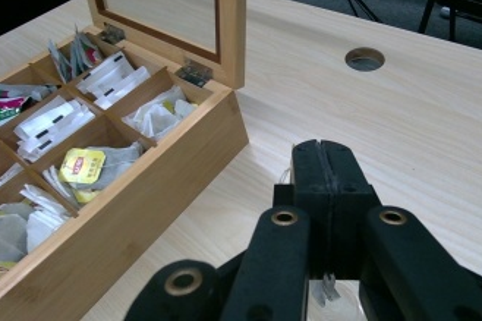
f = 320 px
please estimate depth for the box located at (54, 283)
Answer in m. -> Somewhere near 0.21 m.
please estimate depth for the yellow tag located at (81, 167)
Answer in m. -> Somewhere near 0.25 m.
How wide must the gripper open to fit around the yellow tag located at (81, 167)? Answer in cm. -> The yellow tag located at (81, 167): about 3 cm.
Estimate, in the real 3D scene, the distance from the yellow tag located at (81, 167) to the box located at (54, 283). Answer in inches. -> The distance is about 3 in.
